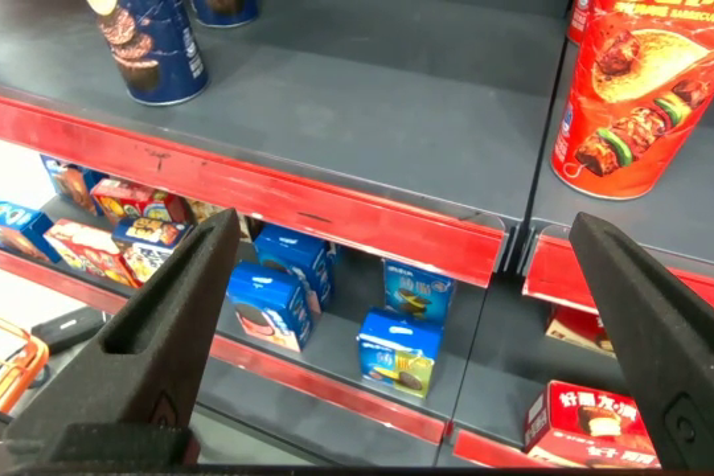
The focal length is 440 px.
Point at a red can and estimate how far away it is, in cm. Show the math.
Pixel: (663, 48)
Endpoints: (586, 32), (703, 112)
Size in the image = √((703 - 586)² + (112 - 32)²) = 142 px
True size ≈ 7.3 cm
Distance from the camera = focal length · true size / size in the image = 440 · 7.3 / 142 = 22.6 cm
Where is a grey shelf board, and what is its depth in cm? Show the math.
Pixel: (377, 97)
Endpoints: (53, 109), (546, 109)
Size in the image = 546 - 53 = 493 px
True size ≈ 40.1 cm
Distance from the camera = focal length · true size / size in the image = 440 · 40.1 / 493 = 35.8 cm
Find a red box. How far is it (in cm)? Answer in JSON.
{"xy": [583, 425], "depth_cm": 47.2}
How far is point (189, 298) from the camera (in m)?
0.089
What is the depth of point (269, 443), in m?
0.880
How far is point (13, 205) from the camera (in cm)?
73.6
